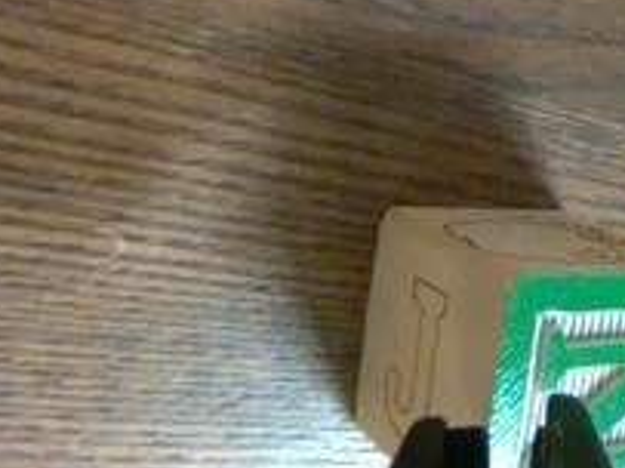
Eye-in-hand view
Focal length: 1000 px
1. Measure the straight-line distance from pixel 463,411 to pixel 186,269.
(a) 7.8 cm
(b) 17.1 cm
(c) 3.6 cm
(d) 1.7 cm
(c) 3.6 cm
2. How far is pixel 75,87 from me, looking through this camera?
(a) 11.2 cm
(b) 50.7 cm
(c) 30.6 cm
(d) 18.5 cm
(a) 11.2 cm
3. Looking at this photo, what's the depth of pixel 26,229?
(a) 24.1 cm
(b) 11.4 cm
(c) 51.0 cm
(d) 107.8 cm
(b) 11.4 cm
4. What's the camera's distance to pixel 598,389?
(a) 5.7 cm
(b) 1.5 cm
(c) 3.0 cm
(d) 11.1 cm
(d) 11.1 cm
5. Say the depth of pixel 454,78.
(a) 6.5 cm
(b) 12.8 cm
(b) 12.8 cm
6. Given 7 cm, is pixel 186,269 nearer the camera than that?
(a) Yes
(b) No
(b) No
